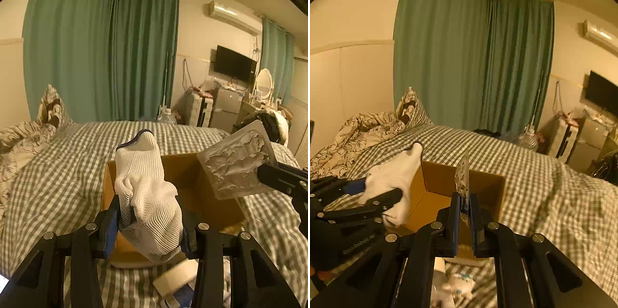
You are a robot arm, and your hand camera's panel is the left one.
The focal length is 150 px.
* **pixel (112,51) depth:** 1.638 m
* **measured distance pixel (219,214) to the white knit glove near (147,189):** 0.218 m
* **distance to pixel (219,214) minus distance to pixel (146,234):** 0.166 m
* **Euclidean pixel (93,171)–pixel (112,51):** 2.004 m
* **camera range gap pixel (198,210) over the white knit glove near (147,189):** 0.208 m
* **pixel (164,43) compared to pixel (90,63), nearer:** pixel (90,63)
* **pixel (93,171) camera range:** 0.380 m
